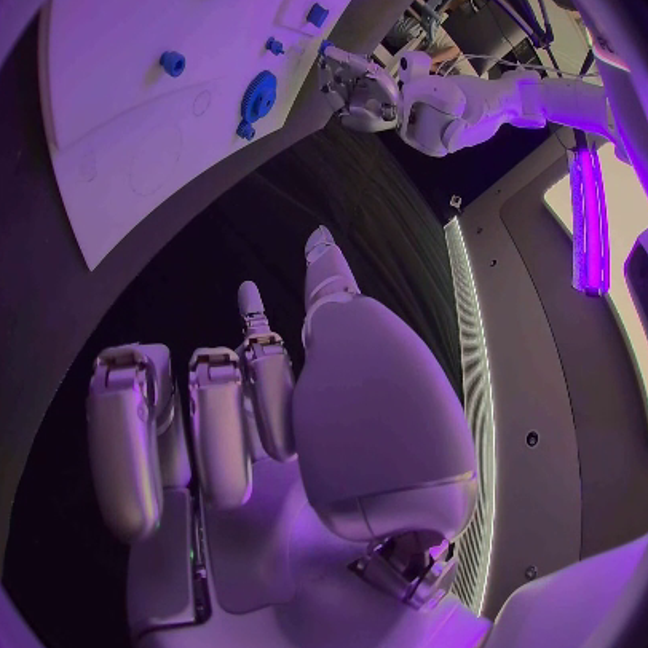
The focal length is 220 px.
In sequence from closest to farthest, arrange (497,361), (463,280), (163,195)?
(163,195), (497,361), (463,280)

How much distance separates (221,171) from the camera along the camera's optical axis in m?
0.29

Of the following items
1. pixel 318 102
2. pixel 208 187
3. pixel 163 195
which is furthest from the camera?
pixel 318 102

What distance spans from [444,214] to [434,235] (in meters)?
0.64

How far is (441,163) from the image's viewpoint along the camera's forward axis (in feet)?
6.70

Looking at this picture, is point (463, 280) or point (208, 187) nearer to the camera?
point (208, 187)

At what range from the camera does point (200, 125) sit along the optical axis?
0.17 metres

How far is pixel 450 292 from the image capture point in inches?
69.84

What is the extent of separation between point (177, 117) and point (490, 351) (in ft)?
6.01

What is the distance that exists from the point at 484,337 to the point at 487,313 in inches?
7.14

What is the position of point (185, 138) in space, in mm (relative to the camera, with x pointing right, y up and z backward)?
(-137, 154, -159)

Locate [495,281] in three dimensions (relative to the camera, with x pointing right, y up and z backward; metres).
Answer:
(1.467, 0.289, -1.501)

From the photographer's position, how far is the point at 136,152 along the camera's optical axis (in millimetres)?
112

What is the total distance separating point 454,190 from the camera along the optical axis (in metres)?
2.17

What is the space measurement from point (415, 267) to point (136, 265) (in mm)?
1565

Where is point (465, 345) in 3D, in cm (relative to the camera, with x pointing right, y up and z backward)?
(112.9, -13.4, -151.5)

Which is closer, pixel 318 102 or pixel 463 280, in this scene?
pixel 318 102

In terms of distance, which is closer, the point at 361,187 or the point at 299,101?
the point at 299,101

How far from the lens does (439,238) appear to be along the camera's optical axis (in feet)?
6.93

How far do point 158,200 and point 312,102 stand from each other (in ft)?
1.45

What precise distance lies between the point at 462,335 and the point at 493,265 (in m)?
0.63

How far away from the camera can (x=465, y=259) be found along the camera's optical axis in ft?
6.28

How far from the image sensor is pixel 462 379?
1.41 metres
